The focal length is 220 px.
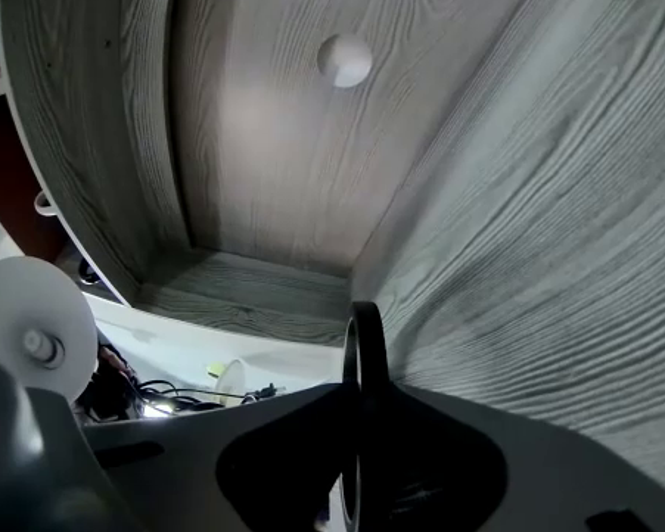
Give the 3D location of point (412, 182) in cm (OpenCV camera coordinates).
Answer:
(8.6, -9.5, 22.9)

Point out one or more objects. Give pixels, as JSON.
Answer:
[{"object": "little round knob", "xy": [344, 59]}]

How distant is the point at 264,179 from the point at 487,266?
0.26m

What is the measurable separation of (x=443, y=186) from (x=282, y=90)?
0.592 feet

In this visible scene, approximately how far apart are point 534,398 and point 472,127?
0.20m

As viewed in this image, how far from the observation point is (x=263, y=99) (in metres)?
0.20

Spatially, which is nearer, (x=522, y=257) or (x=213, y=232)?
(x=522, y=257)

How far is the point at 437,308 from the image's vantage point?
0.16 metres

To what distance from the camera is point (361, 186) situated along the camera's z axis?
0.27 meters

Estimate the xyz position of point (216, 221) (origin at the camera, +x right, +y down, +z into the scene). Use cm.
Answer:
(-17.9, -6.8, 33.0)

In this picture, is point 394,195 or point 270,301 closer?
point 394,195

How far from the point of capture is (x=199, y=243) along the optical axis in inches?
14.58

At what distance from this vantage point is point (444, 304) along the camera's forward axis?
14.9 cm

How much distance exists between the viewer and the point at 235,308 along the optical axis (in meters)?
0.34

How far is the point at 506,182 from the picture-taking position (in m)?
0.11

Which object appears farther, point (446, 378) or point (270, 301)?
point (270, 301)

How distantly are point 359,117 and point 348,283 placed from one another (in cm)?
25.8

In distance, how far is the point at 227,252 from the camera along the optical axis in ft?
1.26
